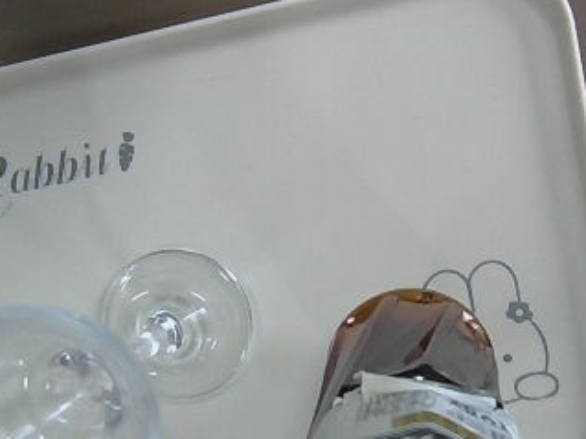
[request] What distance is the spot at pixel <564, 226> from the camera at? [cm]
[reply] 35.2 centimeters
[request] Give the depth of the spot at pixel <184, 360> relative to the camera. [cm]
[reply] 38.7 centimeters
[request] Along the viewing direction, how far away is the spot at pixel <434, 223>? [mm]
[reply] 362 millimeters
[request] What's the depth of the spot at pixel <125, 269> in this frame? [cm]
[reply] 38.8 centimeters
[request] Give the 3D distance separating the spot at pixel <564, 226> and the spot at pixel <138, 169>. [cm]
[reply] 18.7 centimeters
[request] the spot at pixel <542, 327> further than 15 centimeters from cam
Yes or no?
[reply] yes
